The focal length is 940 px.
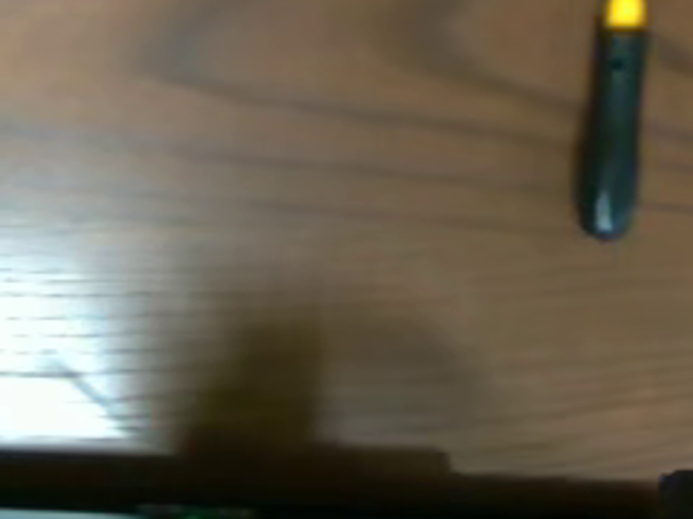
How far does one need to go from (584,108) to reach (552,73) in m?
0.02

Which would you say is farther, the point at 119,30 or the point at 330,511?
the point at 330,511

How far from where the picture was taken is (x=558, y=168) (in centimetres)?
37.1

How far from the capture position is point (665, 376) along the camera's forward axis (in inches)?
15.63

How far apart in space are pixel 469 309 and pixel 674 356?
0.08 meters

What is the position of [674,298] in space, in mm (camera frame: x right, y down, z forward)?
(124, 14, 390)

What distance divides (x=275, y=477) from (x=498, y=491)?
0.09m

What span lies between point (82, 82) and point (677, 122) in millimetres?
224

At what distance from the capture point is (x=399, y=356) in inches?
14.97

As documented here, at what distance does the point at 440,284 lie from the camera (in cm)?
37.6

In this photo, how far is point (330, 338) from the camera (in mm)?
375

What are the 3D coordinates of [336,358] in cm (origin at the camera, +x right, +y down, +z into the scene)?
(-0.5, 3.9, 37.7)

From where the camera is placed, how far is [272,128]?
13.86 inches

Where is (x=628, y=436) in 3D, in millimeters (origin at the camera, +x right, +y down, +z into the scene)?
(110, 70, 401)

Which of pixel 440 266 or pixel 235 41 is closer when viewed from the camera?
pixel 235 41

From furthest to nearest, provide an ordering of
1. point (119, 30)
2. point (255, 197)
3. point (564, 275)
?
point (564, 275), point (255, 197), point (119, 30)

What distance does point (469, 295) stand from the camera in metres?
0.38

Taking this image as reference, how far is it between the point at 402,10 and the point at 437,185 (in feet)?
0.22

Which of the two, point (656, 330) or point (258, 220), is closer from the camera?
point (258, 220)

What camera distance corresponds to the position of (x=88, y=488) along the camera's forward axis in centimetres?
37.5

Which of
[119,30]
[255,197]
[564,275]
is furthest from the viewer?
[564,275]

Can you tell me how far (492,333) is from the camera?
383mm

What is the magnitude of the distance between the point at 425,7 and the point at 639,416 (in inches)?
7.24
